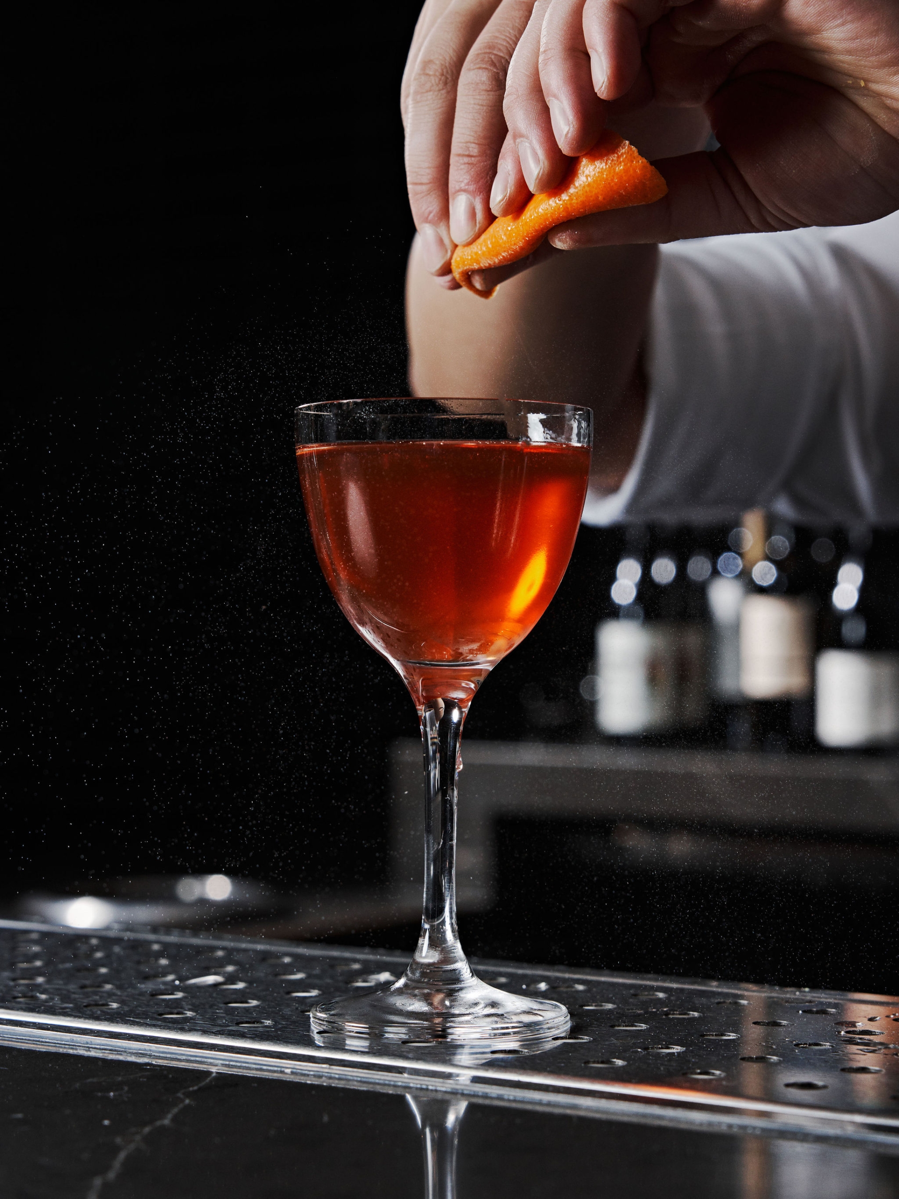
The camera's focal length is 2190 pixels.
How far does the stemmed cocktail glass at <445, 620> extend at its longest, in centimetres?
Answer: 15.6 cm
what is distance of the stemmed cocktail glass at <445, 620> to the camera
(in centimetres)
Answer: 53.8 cm
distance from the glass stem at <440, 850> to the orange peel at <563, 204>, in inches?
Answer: 6.4 in
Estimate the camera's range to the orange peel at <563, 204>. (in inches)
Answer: 21.4 in
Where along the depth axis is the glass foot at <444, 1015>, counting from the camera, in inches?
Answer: 20.2 in
